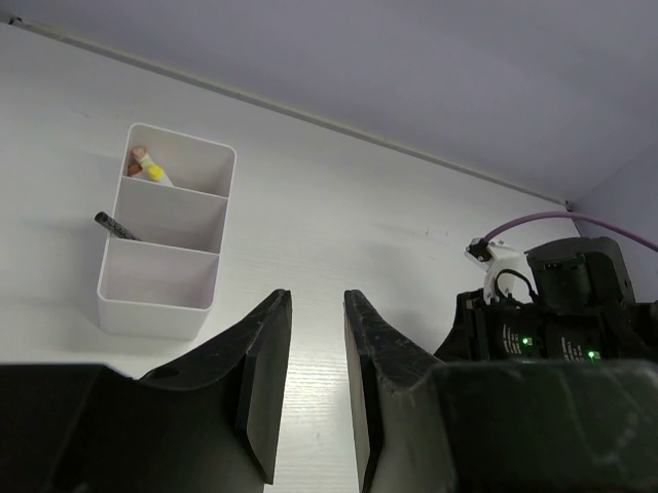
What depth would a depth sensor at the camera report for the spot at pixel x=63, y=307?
0.369 metres
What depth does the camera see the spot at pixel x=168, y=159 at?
0.397 metres
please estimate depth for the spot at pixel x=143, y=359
0.374 metres
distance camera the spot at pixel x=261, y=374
0.091 metres
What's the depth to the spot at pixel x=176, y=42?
0.621 metres
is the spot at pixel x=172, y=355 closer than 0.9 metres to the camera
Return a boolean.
True
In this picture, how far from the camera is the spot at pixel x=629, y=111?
0.797 metres
